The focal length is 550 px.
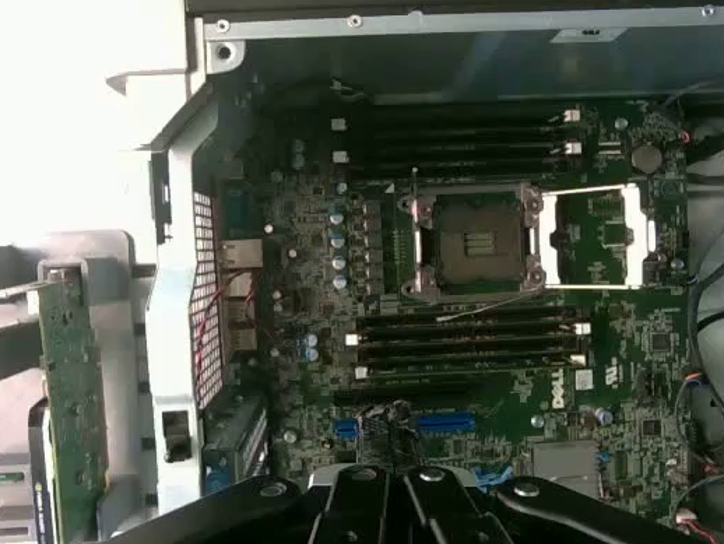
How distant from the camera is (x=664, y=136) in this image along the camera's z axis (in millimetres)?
361

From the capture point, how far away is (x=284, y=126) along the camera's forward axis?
1.159 feet

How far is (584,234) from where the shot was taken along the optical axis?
0.364 m

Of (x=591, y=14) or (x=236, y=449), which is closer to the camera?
(x=591, y=14)

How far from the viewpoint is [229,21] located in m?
0.204

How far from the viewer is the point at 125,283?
0.371m

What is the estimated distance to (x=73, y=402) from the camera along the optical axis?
12.38 inches

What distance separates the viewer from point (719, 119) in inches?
14.81

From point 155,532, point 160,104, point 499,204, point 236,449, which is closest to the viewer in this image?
point 155,532

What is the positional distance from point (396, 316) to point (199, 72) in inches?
7.99

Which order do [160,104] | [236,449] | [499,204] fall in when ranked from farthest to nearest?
[499,204] > [236,449] > [160,104]

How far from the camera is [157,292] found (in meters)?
0.213

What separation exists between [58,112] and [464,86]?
0.270 metres

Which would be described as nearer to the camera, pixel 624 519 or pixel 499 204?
pixel 624 519

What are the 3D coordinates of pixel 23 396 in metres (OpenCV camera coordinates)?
(-0.230, 0.084, 0.370)

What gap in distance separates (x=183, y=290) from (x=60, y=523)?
183 millimetres

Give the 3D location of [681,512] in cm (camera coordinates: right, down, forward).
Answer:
(21.8, 16.4, 37.3)

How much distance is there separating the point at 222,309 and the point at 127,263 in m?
0.090

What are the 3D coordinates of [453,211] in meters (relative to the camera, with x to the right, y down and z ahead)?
(0.060, -0.039, 0.359)

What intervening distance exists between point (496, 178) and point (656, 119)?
114mm

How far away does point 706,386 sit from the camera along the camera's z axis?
36.4 cm

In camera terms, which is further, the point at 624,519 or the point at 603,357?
the point at 603,357

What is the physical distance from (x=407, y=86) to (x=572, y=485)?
28.0 cm
